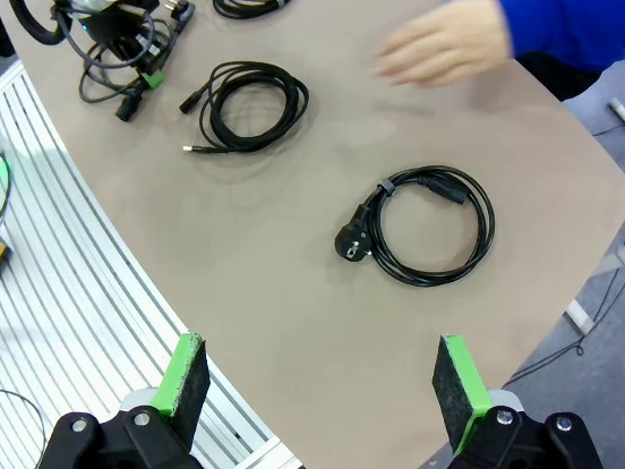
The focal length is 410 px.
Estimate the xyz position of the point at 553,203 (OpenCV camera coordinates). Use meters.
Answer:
(0.318, -0.042, 0.479)

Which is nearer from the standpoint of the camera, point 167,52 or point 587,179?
point 587,179

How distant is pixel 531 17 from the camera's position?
0.364 meters

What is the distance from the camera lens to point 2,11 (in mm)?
620

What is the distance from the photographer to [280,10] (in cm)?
56.8

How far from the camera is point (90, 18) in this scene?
0.368 metres

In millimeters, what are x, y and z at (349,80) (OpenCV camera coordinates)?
(50, -207, 529)

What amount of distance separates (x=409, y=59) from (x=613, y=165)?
368 millimetres

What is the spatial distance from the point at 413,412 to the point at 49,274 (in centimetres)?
62.4

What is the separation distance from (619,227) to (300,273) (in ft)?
1.490

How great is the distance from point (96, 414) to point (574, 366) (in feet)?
4.909

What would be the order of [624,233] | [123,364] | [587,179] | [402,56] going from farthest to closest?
[624,233], [123,364], [587,179], [402,56]

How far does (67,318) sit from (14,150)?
1.294 ft

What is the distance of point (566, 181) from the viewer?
1.598 ft

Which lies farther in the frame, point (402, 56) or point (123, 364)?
point (123, 364)

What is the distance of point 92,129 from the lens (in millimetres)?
521

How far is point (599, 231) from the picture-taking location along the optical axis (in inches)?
18.43

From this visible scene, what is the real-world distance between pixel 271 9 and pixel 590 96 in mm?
1723

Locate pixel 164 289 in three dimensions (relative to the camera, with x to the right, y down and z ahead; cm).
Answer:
(-17.4, 6.4, 46.0)

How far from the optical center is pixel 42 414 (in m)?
0.554

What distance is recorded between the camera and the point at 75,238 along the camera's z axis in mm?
635

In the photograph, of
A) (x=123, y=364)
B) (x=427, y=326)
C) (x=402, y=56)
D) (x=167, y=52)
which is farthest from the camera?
(x=123, y=364)

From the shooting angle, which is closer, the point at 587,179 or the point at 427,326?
the point at 427,326
